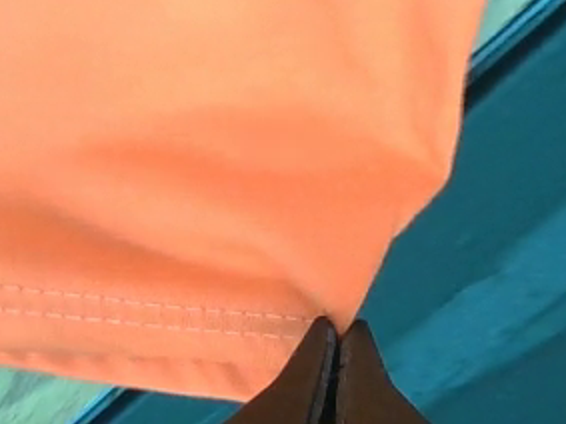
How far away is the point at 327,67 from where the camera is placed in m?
0.18

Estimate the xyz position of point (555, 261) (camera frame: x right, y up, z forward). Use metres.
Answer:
(0.074, -0.013, 0.207)

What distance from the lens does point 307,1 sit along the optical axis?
16.9 cm

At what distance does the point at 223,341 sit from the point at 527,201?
8.6 centimetres

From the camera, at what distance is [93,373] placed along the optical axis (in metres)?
0.21

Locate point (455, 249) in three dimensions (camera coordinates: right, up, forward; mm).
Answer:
(46, -10, 204)

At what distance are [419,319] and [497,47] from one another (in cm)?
7.7

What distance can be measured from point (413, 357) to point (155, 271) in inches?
3.02

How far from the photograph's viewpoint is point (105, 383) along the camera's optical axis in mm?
211

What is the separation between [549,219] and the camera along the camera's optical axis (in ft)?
0.66

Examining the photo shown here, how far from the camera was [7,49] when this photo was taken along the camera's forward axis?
0.17 meters

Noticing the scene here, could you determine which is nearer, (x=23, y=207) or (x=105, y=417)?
(x=23, y=207)

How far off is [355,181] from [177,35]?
5.3 centimetres

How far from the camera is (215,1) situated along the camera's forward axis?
170 millimetres

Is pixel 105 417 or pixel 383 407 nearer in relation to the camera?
pixel 383 407

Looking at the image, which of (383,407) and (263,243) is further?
(263,243)

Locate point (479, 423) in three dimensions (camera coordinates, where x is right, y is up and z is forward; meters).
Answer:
(0.060, -0.065, 0.233)

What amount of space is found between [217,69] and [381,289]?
0.241ft

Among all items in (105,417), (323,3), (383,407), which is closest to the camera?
(383,407)

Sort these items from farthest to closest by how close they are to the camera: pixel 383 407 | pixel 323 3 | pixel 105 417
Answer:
pixel 105 417
pixel 323 3
pixel 383 407

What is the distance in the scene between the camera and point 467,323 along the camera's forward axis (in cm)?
21.5

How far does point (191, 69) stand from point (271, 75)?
1.7 centimetres

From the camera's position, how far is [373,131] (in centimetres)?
18.4
